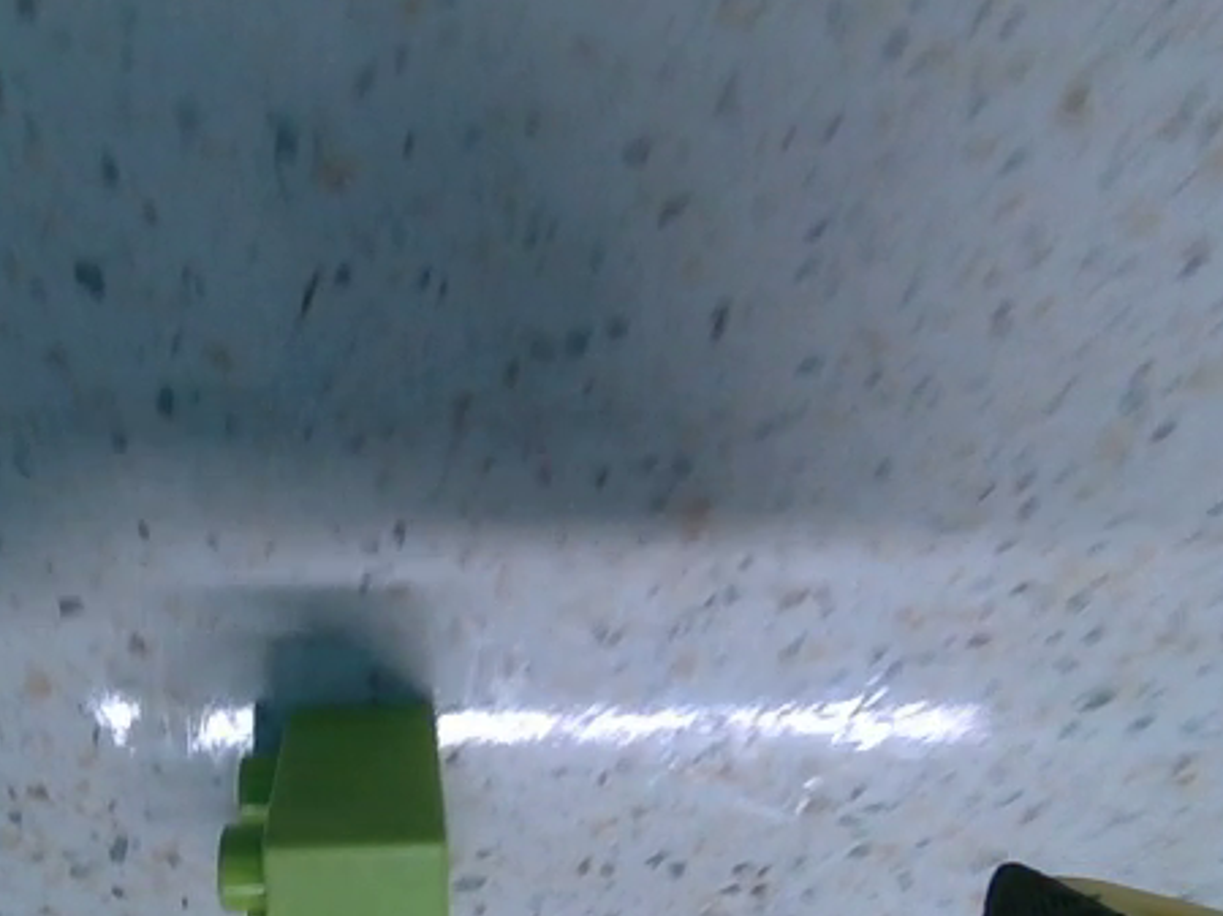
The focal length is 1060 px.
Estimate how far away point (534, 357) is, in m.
0.13
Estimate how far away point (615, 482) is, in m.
0.13
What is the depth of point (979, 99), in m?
0.12
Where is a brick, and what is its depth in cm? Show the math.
Location: (341, 892)
Edges: (221, 899), (446, 889)
Span in pixels = √((446 - 221)² + (899 - 889)²) = 225 px
True span ≈ 2.4 cm
Depth = focal length × true span / span in pixels = 1060 × 2.4 / 225 = 11.3 cm
